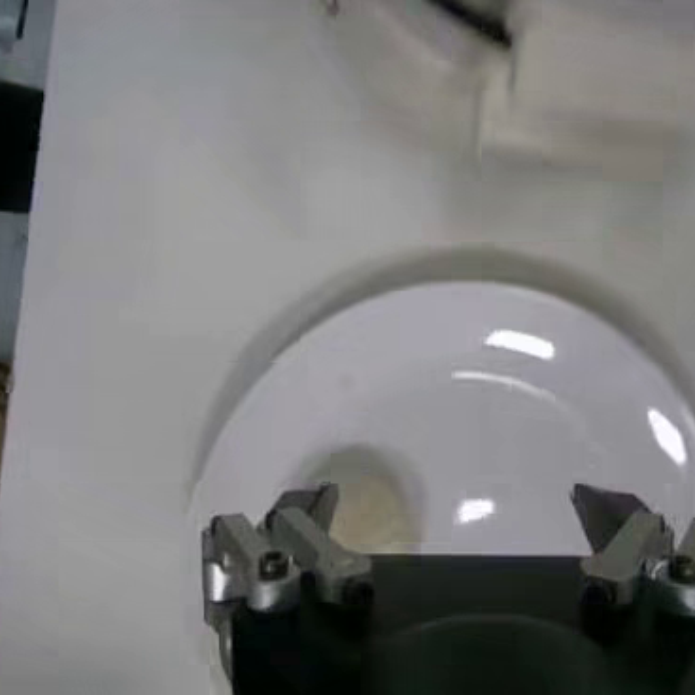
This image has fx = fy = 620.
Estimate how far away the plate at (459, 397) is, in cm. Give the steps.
True size ~ 27.2 cm
Opposite edges: (231, 418), (694, 418)
Size in pixels = 694 - 231 = 463 px
Depth = focal length * true size / size in pixels = 620 * 27.2 / 463 = 36.4 cm
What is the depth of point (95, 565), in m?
0.351
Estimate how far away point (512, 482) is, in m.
0.371
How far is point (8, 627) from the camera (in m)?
0.346
